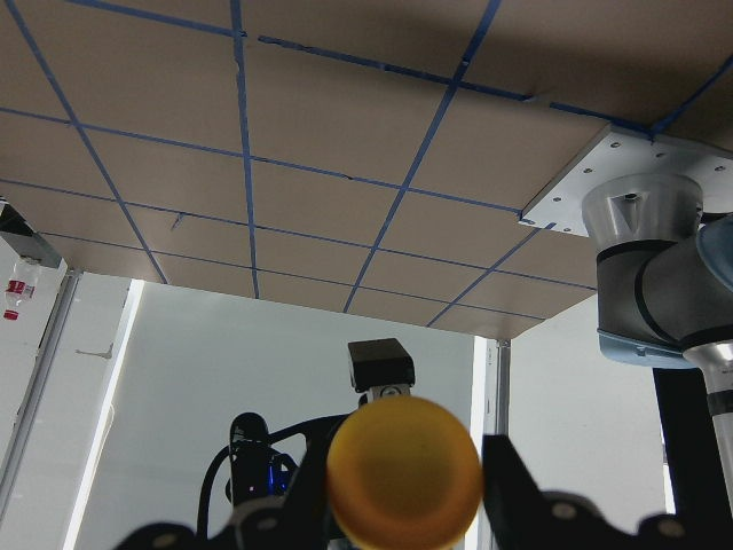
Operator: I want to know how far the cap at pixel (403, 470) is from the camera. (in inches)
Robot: 5.1
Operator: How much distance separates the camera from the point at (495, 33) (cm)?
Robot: 52.2
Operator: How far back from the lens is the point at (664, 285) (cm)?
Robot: 57.6
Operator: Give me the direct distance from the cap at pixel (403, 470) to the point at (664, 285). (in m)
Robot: 0.546
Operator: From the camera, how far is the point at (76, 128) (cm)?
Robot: 76.5
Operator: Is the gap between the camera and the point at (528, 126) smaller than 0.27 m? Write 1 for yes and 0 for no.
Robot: 0
